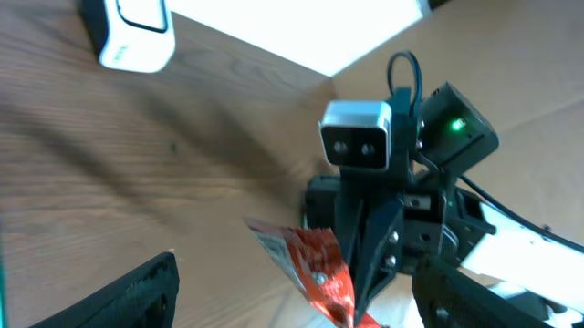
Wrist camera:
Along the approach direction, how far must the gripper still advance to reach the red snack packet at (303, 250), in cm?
1.3 cm
